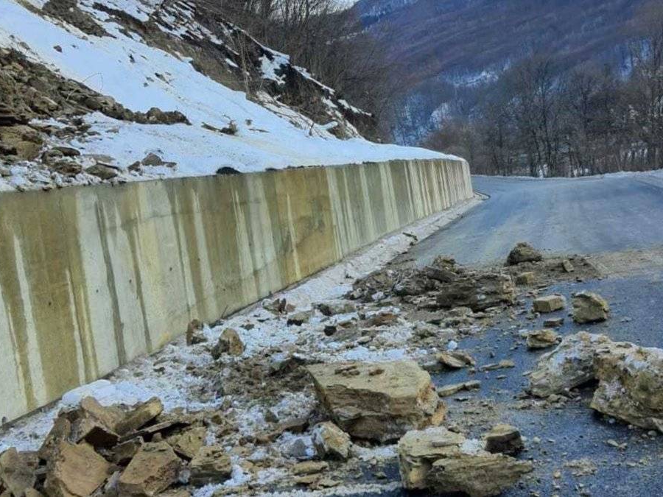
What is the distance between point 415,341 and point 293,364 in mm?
1417

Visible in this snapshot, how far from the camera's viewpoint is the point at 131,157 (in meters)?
7.67

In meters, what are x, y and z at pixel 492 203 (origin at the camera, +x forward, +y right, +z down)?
(27.06, 6.54, -1.82)

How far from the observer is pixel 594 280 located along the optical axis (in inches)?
327

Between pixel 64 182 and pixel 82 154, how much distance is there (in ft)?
3.99

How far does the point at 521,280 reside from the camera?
8643mm

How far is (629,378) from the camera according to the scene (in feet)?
13.3

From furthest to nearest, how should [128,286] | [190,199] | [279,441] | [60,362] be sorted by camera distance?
[190,199] > [128,286] > [60,362] > [279,441]

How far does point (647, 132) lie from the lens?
64.8 meters

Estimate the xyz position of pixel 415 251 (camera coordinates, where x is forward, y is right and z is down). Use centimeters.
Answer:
(1436, 181, 6)

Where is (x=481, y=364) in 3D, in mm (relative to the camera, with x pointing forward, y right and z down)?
(5688, 1280, 993)

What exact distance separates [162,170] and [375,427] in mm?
4535

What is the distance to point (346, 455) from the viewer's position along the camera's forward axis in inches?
159

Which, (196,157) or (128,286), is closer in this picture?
(128,286)

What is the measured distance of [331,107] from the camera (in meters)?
28.2

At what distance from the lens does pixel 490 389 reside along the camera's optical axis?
504cm

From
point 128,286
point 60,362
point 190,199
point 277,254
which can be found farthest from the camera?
point 277,254

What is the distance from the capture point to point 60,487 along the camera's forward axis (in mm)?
3635

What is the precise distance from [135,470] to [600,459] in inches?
101

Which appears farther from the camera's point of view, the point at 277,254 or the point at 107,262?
the point at 277,254

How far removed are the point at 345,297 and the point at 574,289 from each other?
10.1 ft

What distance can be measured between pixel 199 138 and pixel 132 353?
5.36 meters
